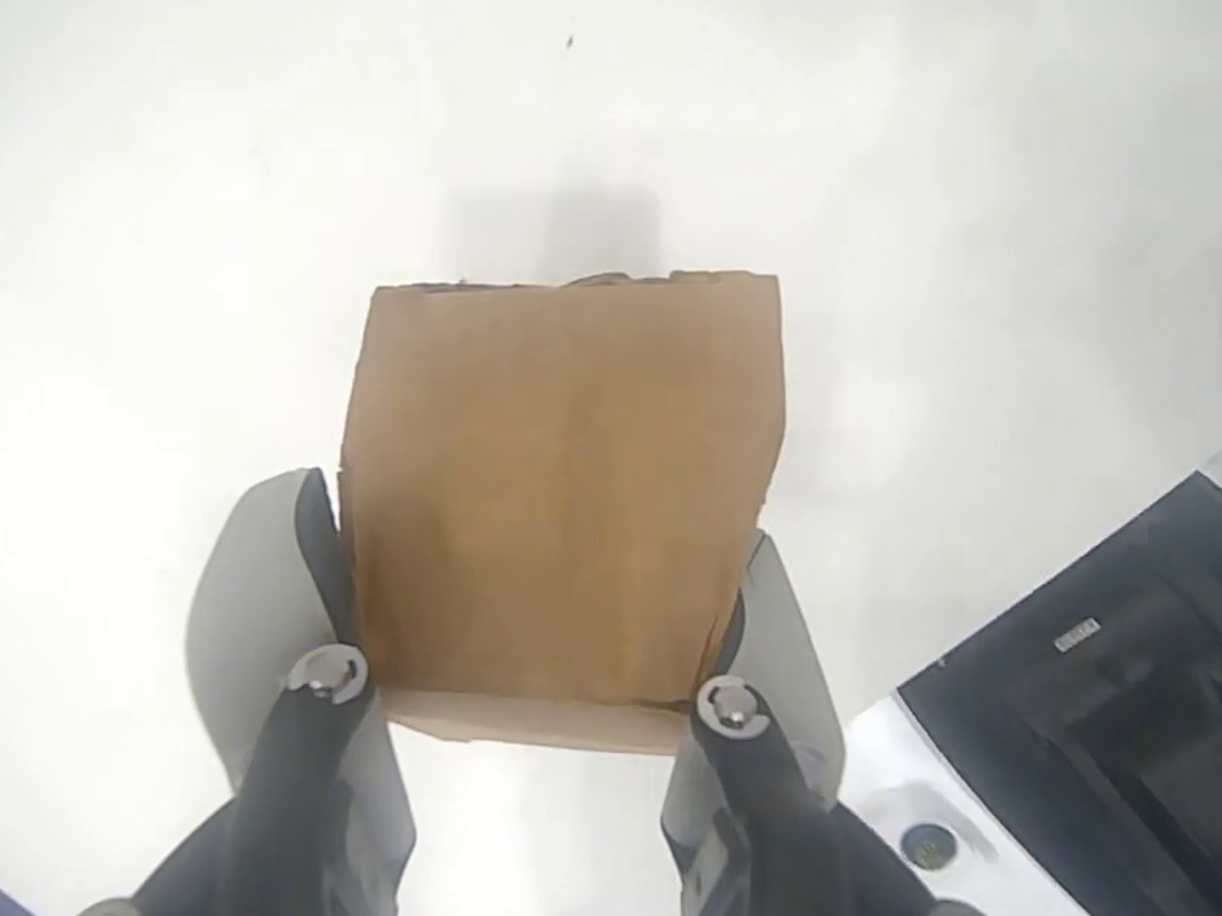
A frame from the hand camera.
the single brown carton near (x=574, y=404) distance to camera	113 mm
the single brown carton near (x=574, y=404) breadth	70 mm
